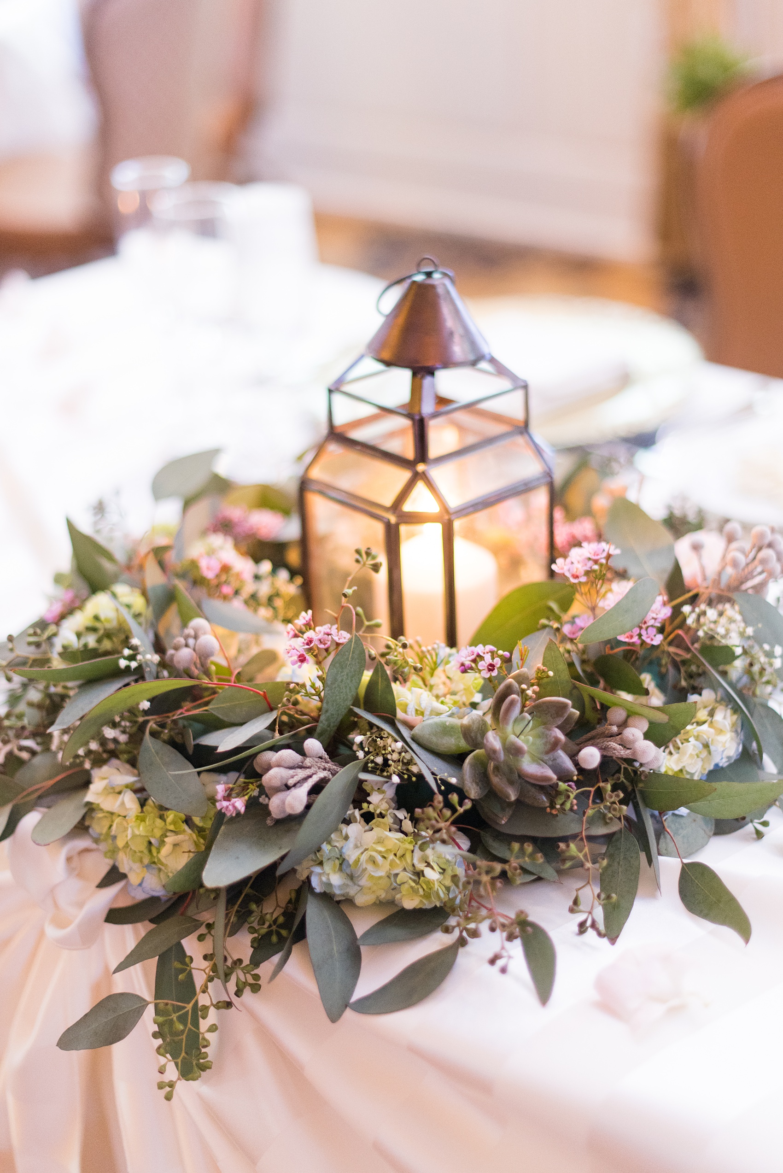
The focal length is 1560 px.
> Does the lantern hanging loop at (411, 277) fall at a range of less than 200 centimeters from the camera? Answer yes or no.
yes
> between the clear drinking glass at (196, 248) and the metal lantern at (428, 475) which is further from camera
the clear drinking glass
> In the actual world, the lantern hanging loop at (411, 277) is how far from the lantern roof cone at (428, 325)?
3.7 centimeters
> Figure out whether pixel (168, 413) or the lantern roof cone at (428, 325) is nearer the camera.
the lantern roof cone at (428, 325)
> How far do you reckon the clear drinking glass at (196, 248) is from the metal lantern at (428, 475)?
62.0 centimeters
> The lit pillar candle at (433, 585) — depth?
102.1 centimeters
